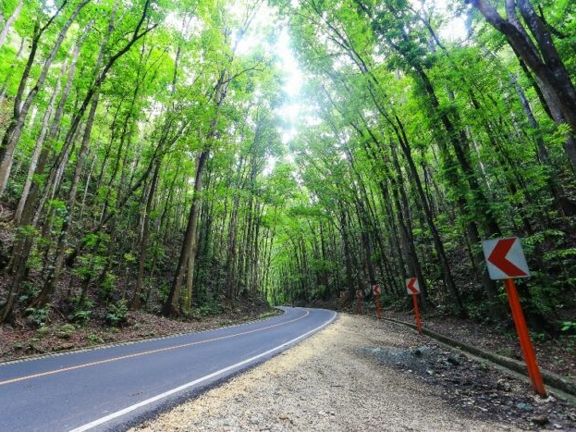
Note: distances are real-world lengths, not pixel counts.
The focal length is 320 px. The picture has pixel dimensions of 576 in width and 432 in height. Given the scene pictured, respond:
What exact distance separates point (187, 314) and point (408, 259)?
39.0 ft

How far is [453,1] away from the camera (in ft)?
26.4

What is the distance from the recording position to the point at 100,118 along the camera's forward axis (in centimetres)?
1693

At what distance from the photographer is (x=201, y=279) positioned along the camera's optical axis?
2222 cm

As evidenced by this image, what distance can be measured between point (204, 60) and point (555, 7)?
13.0 m

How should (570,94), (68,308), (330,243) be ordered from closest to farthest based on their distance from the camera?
(570,94) < (68,308) < (330,243)

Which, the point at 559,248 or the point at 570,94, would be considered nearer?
the point at 570,94

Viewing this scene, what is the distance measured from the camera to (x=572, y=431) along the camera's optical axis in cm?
360

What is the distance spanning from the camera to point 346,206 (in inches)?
1081

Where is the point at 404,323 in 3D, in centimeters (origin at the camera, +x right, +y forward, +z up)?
(517, 1433, -478)

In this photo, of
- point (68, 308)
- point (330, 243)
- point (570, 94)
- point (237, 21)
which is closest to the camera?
point (570, 94)

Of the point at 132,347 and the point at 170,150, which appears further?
the point at 170,150

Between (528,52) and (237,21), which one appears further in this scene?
(237,21)

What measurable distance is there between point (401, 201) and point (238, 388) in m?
14.5

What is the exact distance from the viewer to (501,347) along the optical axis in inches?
312

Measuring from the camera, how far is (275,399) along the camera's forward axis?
4622 mm

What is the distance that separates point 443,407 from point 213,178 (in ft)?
72.7

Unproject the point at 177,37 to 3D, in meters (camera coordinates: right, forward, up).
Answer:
(-4.69, 13.09, 7.51)

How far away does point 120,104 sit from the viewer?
13005mm

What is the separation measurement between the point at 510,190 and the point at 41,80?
1743cm

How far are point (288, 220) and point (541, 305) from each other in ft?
86.3

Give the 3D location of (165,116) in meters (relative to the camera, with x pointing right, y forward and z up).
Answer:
(-5.50, 13.95, 4.49)

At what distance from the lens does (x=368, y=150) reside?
55.5 feet
